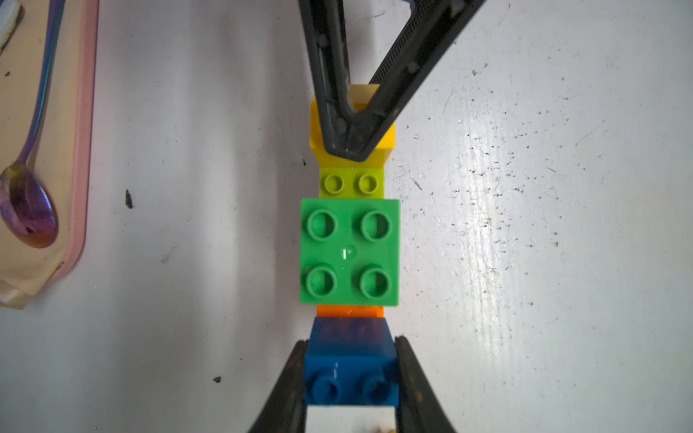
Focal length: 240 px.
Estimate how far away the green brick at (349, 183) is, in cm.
9.9
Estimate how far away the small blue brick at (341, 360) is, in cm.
7.0
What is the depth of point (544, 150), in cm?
17.1
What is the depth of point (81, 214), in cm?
17.8
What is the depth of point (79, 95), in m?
0.179
